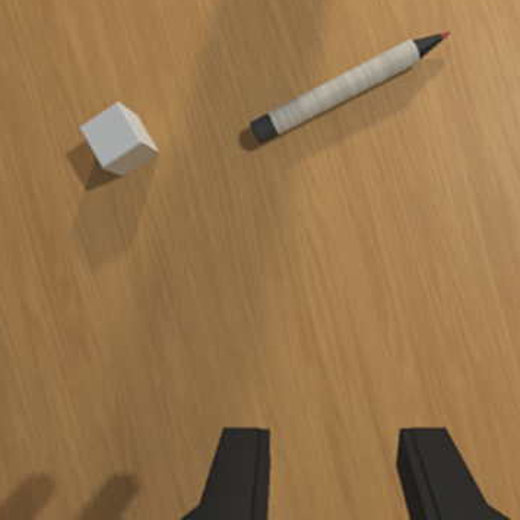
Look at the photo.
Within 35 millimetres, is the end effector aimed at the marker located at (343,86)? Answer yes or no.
No.
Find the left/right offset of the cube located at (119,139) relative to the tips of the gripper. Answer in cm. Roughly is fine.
Approximately 11 centimetres left.
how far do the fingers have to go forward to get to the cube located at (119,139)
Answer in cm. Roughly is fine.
About 20 centimetres along the axis.
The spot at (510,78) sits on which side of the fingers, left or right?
Right for the spot at (510,78).
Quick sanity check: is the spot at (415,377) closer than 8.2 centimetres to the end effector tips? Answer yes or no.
No.
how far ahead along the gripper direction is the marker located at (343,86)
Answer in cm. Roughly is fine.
Looks like 21 centimetres.
